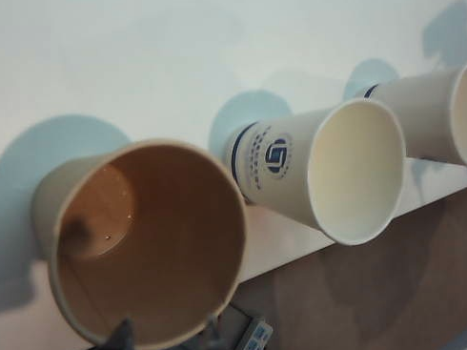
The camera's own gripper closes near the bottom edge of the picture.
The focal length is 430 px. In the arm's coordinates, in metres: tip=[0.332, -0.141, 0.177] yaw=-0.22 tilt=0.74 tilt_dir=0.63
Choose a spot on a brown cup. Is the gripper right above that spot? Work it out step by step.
Brown cup: at (140, 222)
Going straight down, the gripper lands at: (43, 242)
Gap right in the image ≈ 0.050 m
Gap up in the image ≈ 0.008 m
Image right, in the arm's axes = (cos(yaw), sin(yaw)) = (cos(-0.22), sin(-0.22)) = (0.976, -0.218)
Image up, in the arm's axes = (-sin(yaw), cos(yaw)) = (0.218, 0.976)
Move = gap right × image right + gap up × image up = 0.050 × (0.976, -0.218) + 0.008 × (0.218, 0.976) = (0.051, -0.003) m
Target = tip + move = (0.332, -0.141) + (0.051, -0.003) = (0.383, -0.144) m
Distance to move = √(0.051² + (-0.003)²) = 0.051 m
Lined up (within 0.02 m)? 0.051 ≥ 0.02, so no
